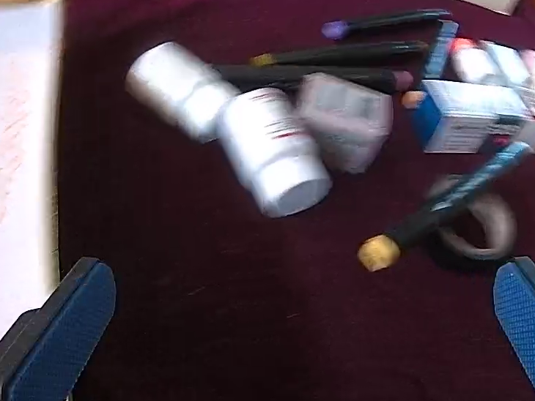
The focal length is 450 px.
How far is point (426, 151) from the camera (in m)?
0.282
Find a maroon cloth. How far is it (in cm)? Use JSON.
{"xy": [270, 372], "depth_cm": 16.5}
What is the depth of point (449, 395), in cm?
17.1
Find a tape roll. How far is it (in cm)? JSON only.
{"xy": [478, 230], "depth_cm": 24.4}
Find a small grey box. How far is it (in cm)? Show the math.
Pixel: (347, 120)
Endpoints: (296, 108), (386, 140)
Size in pixels = √((386 - 296)² + (140 - 108)²) = 96 px
Real size ≈ 5.0 cm
Distance = focal length · real size / size in pixels = 450 · 5.0 / 96 = 23.4 cm
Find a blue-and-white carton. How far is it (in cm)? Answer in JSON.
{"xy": [475, 120], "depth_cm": 27.3}
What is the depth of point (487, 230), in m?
0.239
